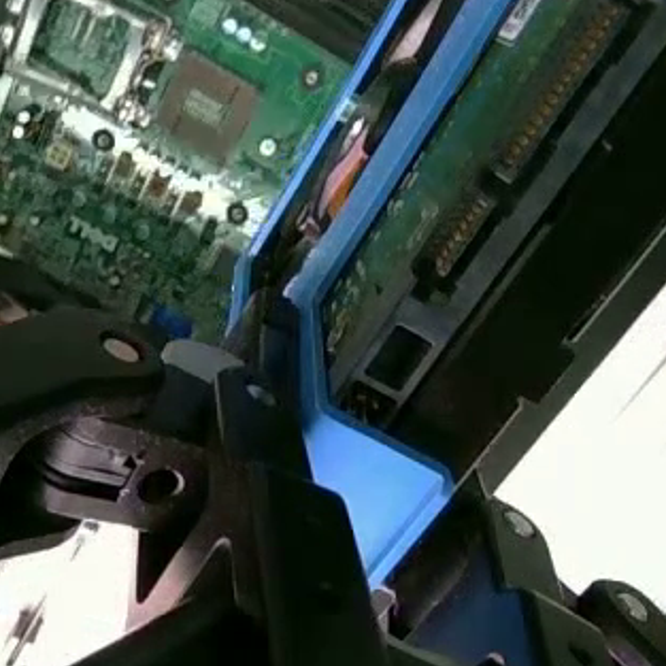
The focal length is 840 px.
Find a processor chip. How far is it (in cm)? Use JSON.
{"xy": [207, 113], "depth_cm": 40.5}
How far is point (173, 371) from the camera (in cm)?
12.0
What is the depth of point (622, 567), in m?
0.566
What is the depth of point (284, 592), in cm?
8.1
